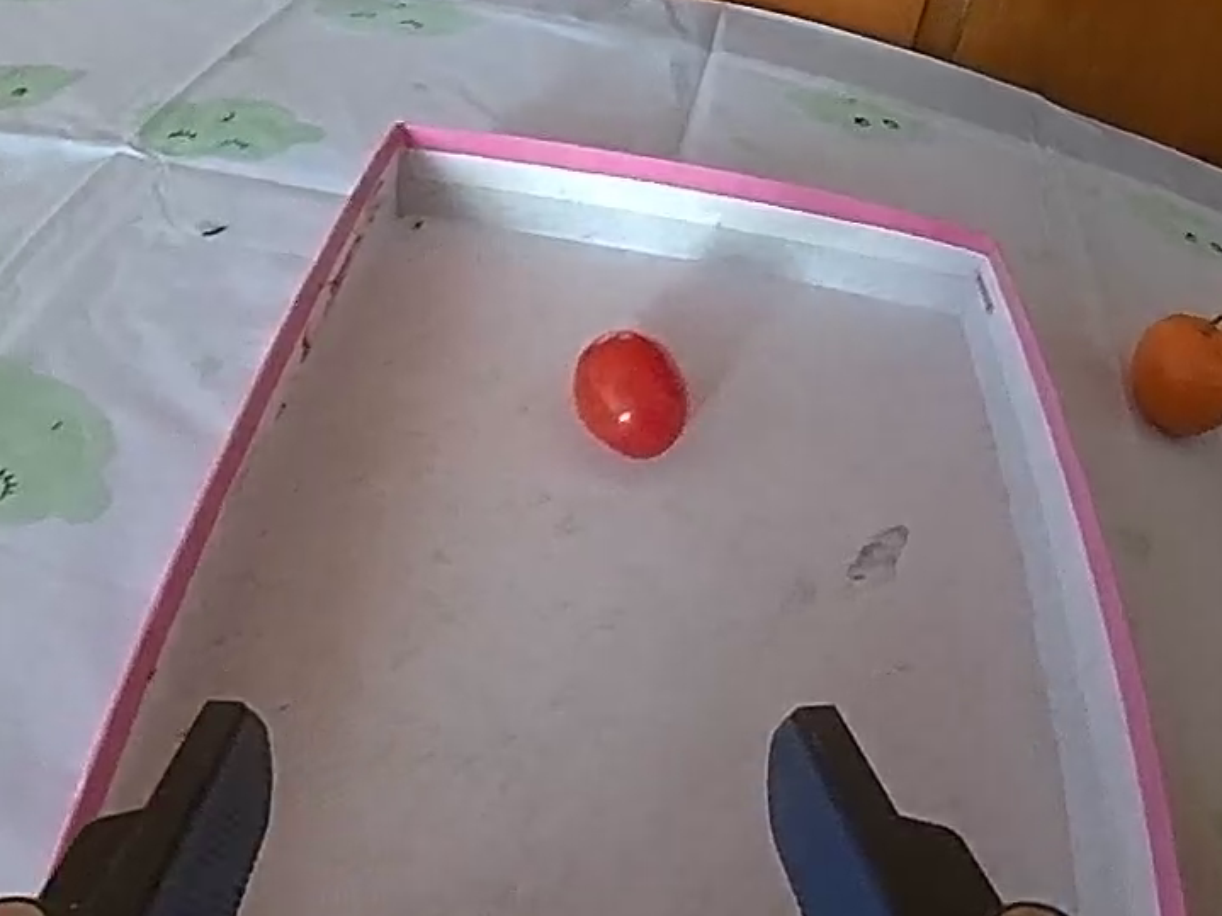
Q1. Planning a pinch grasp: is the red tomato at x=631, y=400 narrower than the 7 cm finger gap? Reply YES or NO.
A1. YES.

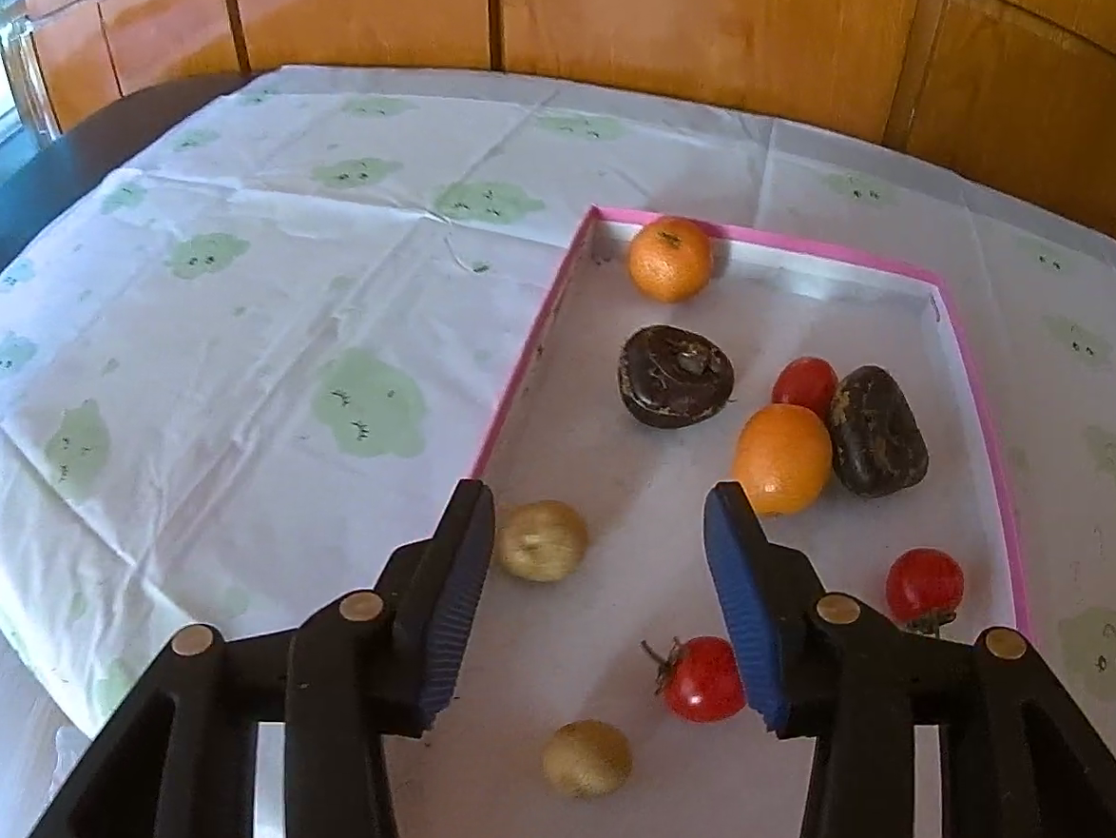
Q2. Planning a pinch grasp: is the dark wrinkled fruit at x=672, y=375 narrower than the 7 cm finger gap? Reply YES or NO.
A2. YES.

